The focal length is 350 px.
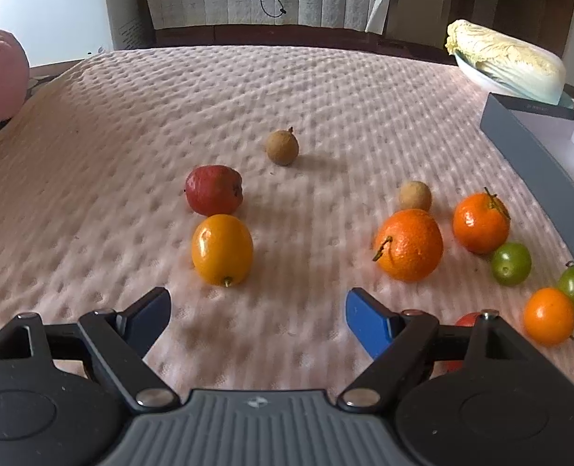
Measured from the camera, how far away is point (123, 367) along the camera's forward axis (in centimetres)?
6.8

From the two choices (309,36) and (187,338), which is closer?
(187,338)

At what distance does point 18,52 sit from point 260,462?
0.46m

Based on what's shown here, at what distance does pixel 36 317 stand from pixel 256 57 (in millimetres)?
420

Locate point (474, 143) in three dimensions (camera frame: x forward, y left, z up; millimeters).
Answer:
(300, -185, 84)

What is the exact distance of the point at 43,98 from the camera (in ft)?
1.08

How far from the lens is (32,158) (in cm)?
25.1

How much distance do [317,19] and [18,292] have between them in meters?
1.71

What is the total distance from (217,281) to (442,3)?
88.17 inches

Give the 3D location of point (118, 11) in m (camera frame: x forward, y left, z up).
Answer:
(1.306, 0.806, 1.079)

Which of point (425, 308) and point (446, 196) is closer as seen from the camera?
point (425, 308)

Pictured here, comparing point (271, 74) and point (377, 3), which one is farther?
point (377, 3)

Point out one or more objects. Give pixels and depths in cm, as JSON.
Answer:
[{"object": "yellow fruit", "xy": [221, 248], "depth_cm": 16.8}, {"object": "red fruit", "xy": [214, 190], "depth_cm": 19.8}]

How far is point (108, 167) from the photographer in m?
0.25

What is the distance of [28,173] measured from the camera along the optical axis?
237mm

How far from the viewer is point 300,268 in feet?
0.64

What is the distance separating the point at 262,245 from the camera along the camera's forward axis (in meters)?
0.20

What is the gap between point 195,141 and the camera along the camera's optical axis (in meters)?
0.28
